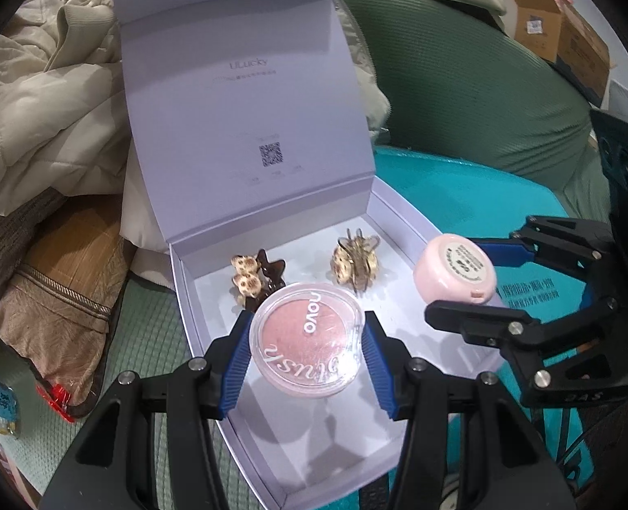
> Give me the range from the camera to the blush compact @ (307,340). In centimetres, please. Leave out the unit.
10
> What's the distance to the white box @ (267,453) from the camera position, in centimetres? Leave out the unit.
14
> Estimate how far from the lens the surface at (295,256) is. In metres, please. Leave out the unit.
0.25
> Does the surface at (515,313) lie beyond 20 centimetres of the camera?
No.
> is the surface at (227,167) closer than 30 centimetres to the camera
Yes.
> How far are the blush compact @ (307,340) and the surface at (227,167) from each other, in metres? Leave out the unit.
0.16
